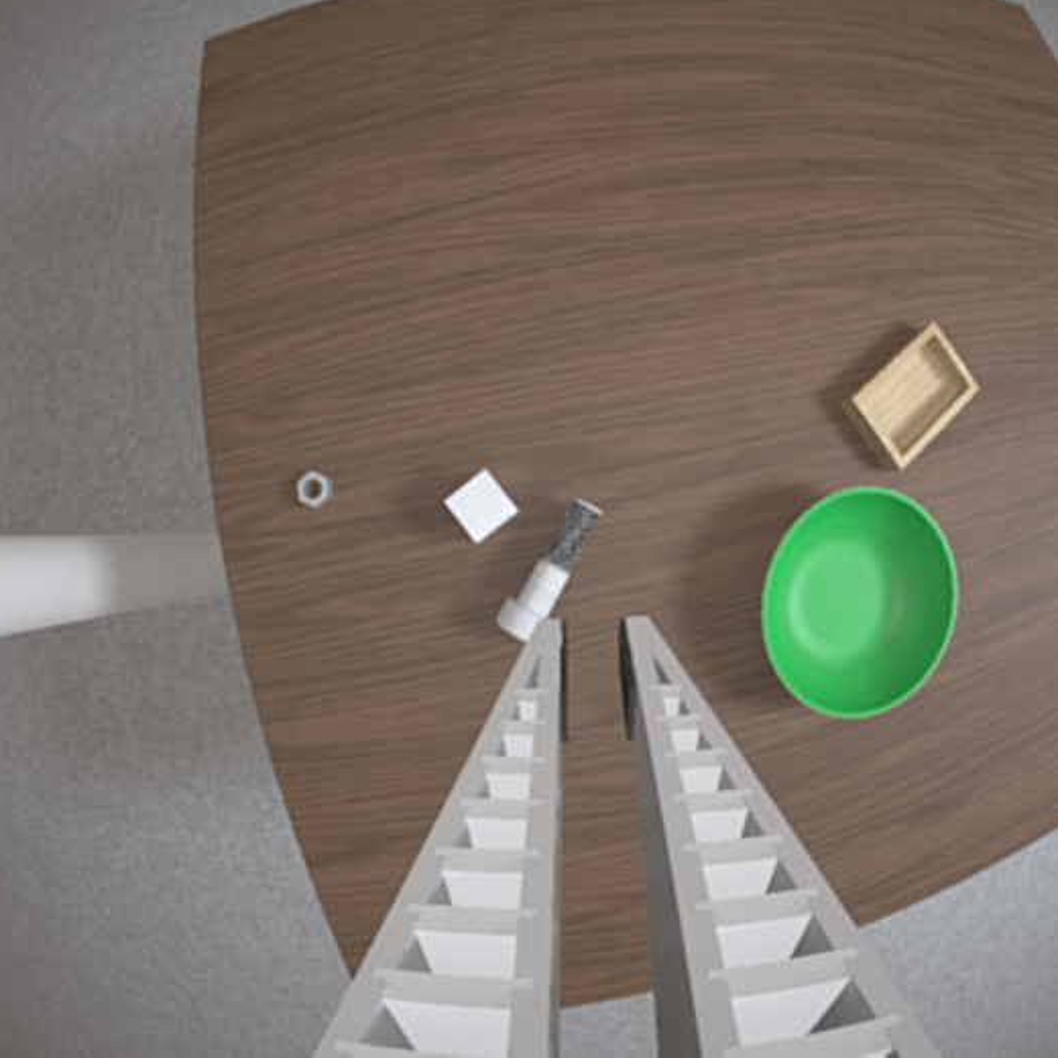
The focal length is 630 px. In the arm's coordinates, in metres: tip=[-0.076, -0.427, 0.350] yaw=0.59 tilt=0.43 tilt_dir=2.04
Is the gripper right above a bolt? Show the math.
Bolt: at (548, 574)
Spot straight below the gripper: (552, 561)
Offset right in the image ≈ -0.003 m
Offset up in the image ≈ -0.008 m
Image right, in the arm's axes = (cos(yaw), sin(yaw)) = (cos(0.59), sin(0.59)) = (0.831, 0.556)
Image up, in the arm's axes = (-sin(yaw), cos(yaw)) = (-0.556, 0.831)
Move = offset right × image right + offset up × image up = -0.003 × (0.831, 0.556) + (-0.008) × (-0.556, 0.831) = (0.002, -0.008) m
New position = tip + move = (-0.076, -0.427) + (0.002, -0.008) = (-0.074, -0.435) m
Length of the move = √(0.002² + (-0.008)²) = 0.008 m
Lined up (within 0.02 m)? 0.008 < 0.02, so yes
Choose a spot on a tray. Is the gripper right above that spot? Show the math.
Tray: at (910, 397)
Spot straight below the gripper: (552, 561)
Offset right in the image ≈ 0.253 m
Offset up in the image ≈ 0.103 m
Image right, in the arm's axes = (cos(yaw), sin(yaw)) = (cos(0.59), sin(0.59)) = (0.831, 0.556)
Image up, in the arm's axes = (-sin(yaw), cos(yaw)) = (-0.556, 0.831)
Move = offset right × image right + offset up × image up = 0.253 × (0.831, 0.556) + 0.103 × (-0.556, 0.831) = (0.153, 0.226) m
New position = tip + move = (-0.076, -0.427) + (0.153, 0.226) = (0.077, -0.201) m
Length of the move = √(0.153² + 0.226²) = 0.273 m
Lined up (within 0.02 m)? 0.273 ≥ 0.02, so no
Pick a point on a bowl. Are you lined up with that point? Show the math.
Bowl: at (859, 603)
Spot straight below the gripper: (552, 561)
Offset right in the image ≈ 0.203 m
Offset up in the image ≈ -0.036 m
Image right, in the arm's axes = (cos(yaw), sin(yaw)) = (cos(0.59), sin(0.59)) = (0.831, 0.556)
Image up, in the arm's axes = (-sin(yaw), cos(yaw)) = (-0.556, 0.831)
Move = offset right × image right + offset up × image up = 0.203 × (0.831, 0.556) + (-0.036) × (-0.556, 0.831) = (0.189, 0.083) m
New position = tip + move = (-0.076, -0.427) + (0.189, 0.083) = (0.113, -0.344) m
Length of the move = √(0.189² + 0.083²) = 0.206 m
Lined up (within 0.02 m)? 0.206 ≥ 0.02, so no
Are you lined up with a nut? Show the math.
Nut: at (306, 489)
Spot straight below the gripper: (552, 561)
Offset right in the image ≈ -0.152 m
Offset up in the image ≈ 0.046 m
Image right, in the arm's axes = (cos(yaw), sin(yaw)) = (cos(0.59), sin(0.59)) = (0.831, 0.556)
Image up, in the arm's axes = (-sin(yaw), cos(yaw)) = (-0.556, 0.831)
Move = offset right × image right + offset up × image up = -0.152 × (0.831, 0.556) + 0.046 × (-0.556, 0.831) = (-0.152, -0.046) m
New position = tip + move = (-0.076, -0.427) + (-0.152, -0.046) = (-0.228, -0.473) m
Length of the move = √((-0.152)² + (-0.046)²) = 0.159 m
Lined up (within 0.02 m)? 0.159 ≥ 0.02, so no
